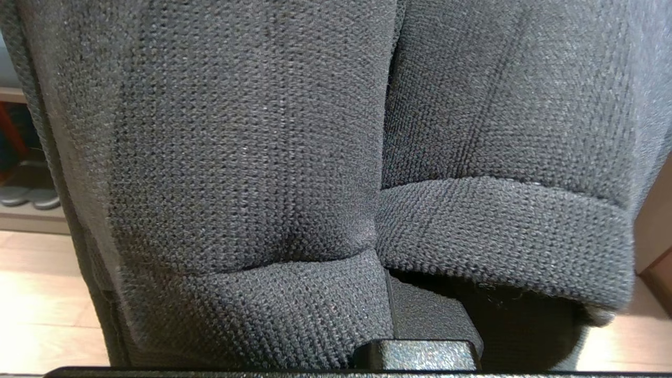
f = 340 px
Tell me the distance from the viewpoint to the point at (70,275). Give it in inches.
That's 32.8 inches.

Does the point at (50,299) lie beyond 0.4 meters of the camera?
yes

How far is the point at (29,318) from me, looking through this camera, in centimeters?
74.9 centimeters from the camera.

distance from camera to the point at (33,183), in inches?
That's 36.0 inches.

